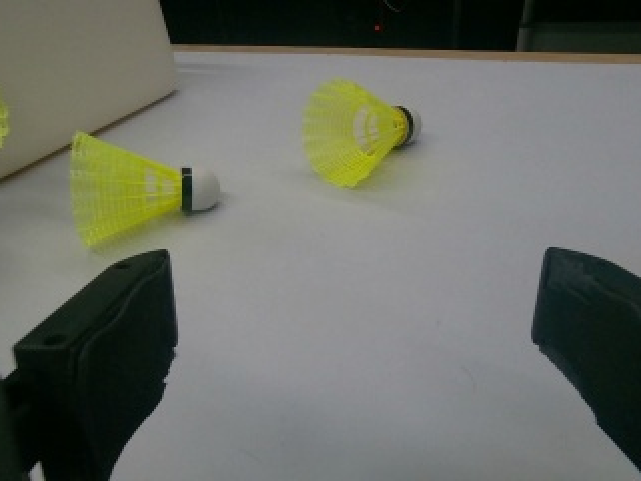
The image puts the spot at pixel x=455, y=199 at a depth of 25.3 cm.
The spot at pixel x=39, y=387 lies at a distance from the spot at pixel x=103, y=305 of about 1.5 cm.
The spot at pixel x=437, y=289 lies at roughly 19.9 cm from the camera.
The spot at pixel x=39, y=387 sits 6.0 cm from the camera.
Of the spot at pixel x=261, y=21 and the spot at pixel x=355, y=101, the lower depth value goes to the spot at pixel x=355, y=101.
